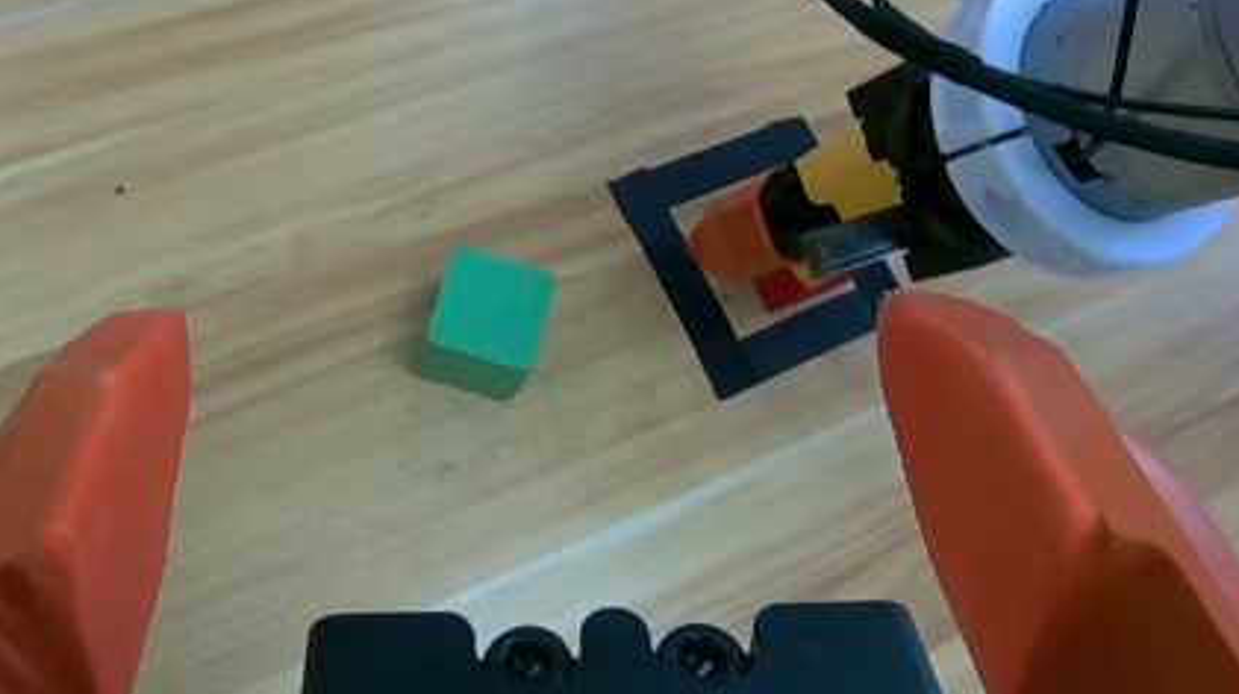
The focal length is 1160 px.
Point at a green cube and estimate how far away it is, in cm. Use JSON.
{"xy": [490, 319], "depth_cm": 41.8}
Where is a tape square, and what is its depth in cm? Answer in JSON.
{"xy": [666, 233], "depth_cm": 49.0}
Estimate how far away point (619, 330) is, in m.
0.469
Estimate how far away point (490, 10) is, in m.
0.517
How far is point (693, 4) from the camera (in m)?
0.536
